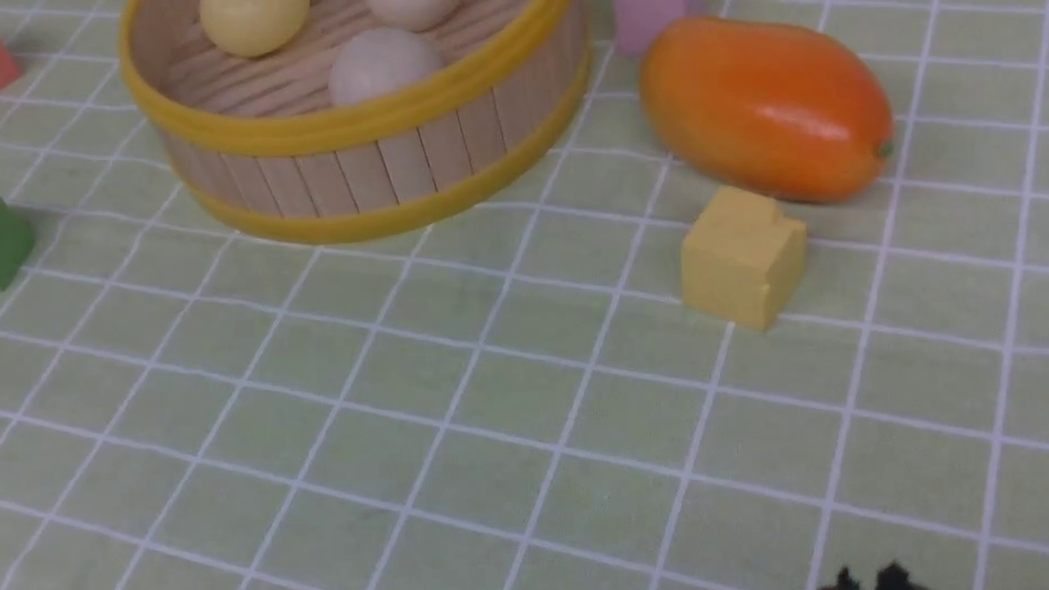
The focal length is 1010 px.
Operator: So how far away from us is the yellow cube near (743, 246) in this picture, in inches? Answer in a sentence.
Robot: From where the picture was taken, the yellow cube near (743, 246) is about 14.7 in away.
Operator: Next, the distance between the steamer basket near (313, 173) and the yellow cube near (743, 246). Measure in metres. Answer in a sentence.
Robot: The yellow cube near (743, 246) lies at a distance from the steamer basket near (313, 173) of about 0.188 m.
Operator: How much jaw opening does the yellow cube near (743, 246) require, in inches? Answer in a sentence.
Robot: The yellow cube near (743, 246) is roughly 1.9 in across.
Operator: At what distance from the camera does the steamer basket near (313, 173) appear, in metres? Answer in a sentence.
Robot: The steamer basket near (313, 173) appears at a camera distance of 0.441 m.
